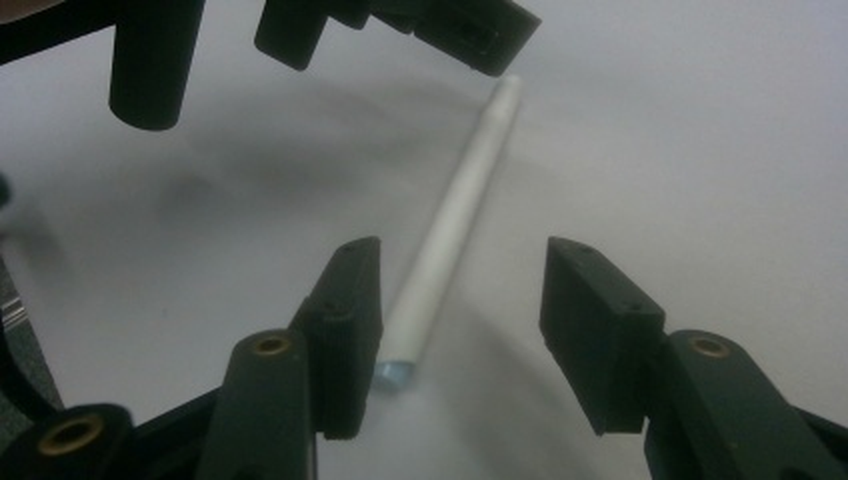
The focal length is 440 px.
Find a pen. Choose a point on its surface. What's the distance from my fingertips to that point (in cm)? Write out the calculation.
Where the fingertips would meet: pixel (458, 265), depth ≈ 11.2 cm
Pen: pixel (455, 221), depth ≈ 14.1 cm
Ahead = object depth - fingertip depth = 14.1 - 11.2 = 2.9 cm
Right of the fingertips ≈ 0.1 cm
Down from the fingertips ≈ -1.3 cm
Straight-line distance = √(ahead² + right² + down²) = √(2.9² + 0.1² + (-1.3)²) = 3.2 cm
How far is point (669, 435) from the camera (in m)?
0.06
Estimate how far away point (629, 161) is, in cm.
16.6
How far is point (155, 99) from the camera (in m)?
0.16
